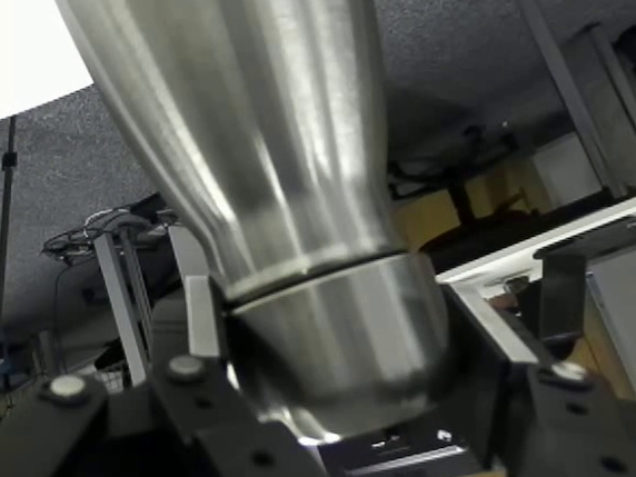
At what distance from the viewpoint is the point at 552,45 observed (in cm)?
214.6

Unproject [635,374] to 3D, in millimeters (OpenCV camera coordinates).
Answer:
(1191, 525, 3240)

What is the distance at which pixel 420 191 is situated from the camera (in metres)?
3.689

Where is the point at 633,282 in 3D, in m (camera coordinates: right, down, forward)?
(1.188, 0.174, 3.260)

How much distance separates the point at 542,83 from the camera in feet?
10.241

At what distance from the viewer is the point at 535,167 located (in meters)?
3.788

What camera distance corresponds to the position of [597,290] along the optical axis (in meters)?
3.305

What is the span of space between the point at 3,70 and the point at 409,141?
2790mm

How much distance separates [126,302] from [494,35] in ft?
5.368

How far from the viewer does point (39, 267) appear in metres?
3.196

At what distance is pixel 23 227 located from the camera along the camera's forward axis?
8.861ft

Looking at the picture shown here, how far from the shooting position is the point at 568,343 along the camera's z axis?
94.66 inches

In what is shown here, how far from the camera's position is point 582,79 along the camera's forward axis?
9.818 feet

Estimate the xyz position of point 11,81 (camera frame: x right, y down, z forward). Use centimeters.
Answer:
(-22.2, -11.6, 52.7)
